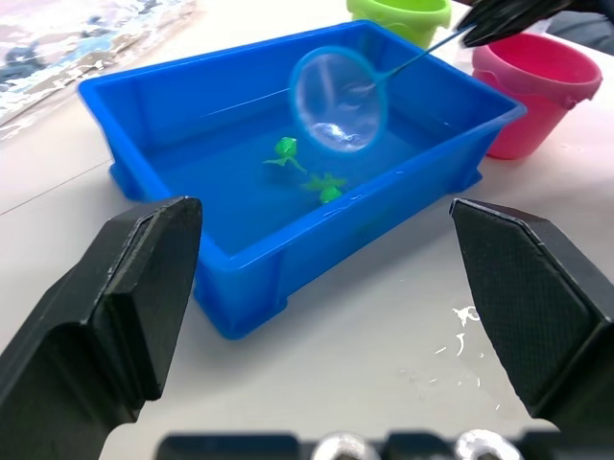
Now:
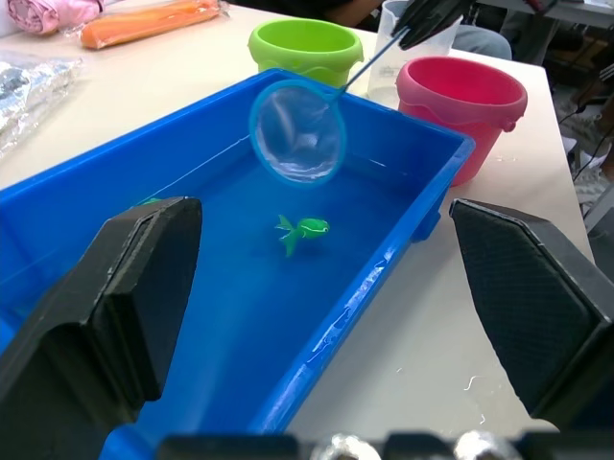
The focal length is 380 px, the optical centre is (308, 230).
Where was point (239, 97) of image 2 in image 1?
[327, 37]
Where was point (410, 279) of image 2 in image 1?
[432, 214]
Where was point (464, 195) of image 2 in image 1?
[513, 167]
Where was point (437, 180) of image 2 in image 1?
[474, 129]
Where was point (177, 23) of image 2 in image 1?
out of view
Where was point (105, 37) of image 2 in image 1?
out of view
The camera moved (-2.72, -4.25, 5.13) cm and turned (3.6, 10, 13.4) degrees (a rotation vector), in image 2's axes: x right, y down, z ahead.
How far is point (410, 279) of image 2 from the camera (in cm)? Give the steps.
Same point in image 1: (432, 214)
Lens distortion: small
Corrected for the turn = (432, 214) rotated by (-3.6, -10, -13.4) degrees = (358, 218)
Parallax in y = 218 - 279 = -61 px
Pixels from centre = 218 - 230 = -12 px
Depth = (focal length * move down - pixels from centre * move ahead) / parallax = (380 * (-4.25) - (-12) * 5.13) / (-61) = (-1615 - (-61.56)) / (-61) = -1553.44 / (-61) = 25.5 cm
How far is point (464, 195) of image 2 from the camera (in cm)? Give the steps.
Same point in image 1: (513, 167)
Lens distortion: small
Corrected for the turn = (513, 167) rotated by (-3.6, -10, -13.4) degrees = (417, 160)
Parallax in x = 417 - 464 = -47 px
Pixels from centre = 417 - 308 = 109 px
Depth = (focal length * move right - pixels from centre * move ahead) / parallax = (380 * (-2.72) - 109 * 5.13) / (-47) = (-1033.6 - 559.17) / (-47) = -1592.77 / (-47) = 33.9 cm
